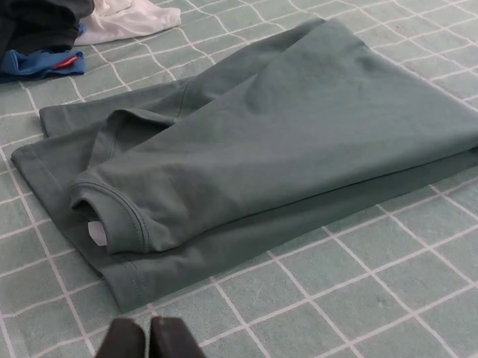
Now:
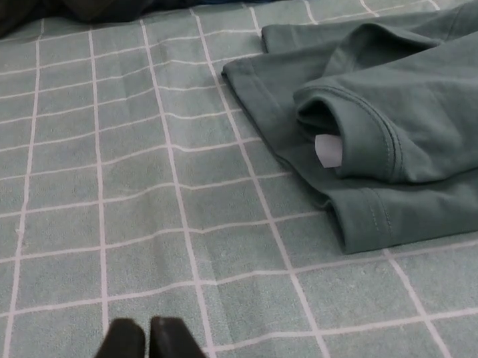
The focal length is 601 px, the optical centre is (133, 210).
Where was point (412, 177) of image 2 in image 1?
[158, 248]
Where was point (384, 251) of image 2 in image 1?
[148, 305]
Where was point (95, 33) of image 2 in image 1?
out of view
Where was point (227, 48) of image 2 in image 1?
[13, 130]
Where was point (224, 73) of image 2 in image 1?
[13, 159]
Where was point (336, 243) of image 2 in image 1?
[115, 306]
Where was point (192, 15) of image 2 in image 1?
out of view
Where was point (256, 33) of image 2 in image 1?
[35, 114]
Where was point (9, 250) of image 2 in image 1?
out of view
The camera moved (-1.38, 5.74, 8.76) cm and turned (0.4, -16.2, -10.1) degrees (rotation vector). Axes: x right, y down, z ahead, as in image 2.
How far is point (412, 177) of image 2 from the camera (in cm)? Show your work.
Match in image 1: (158, 248)
Lens distortion: small
Without the rotation = (158, 248) rotated by (-0.4, 16.2, 10.1) degrees = (326, 274)
Disparity in y = 274 - 177 = 97 px
Pixels from centre = 274 - 210 = 64 px
Depth = (focal length · move down - pixels from centre · move ahead) / disparity = (601 · 5.74 - 64 · 8.76) / 97 = (3449.74 - 560.64) / 97 = 2889.1 / 97 = 29.8 cm
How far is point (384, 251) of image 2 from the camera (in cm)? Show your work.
Match in image 1: (148, 305)
Lens distortion: small
Without the rotation = (148, 305) rotated by (-0.4, 16.2, 10.1) degrees = (305, 330)
Disparity in x = 305 - 384 = -79 px
Pixels from centre = 305 - 133 = 172 px
Depth = (focal length · move right - pixels from centre · move ahead) / disparity = (601 · (-1.38) - 172 · 8.76) / (-79) = (-829.38 - 1506.72) / (-79) = -2336.1 / (-79) = 29.6 cm
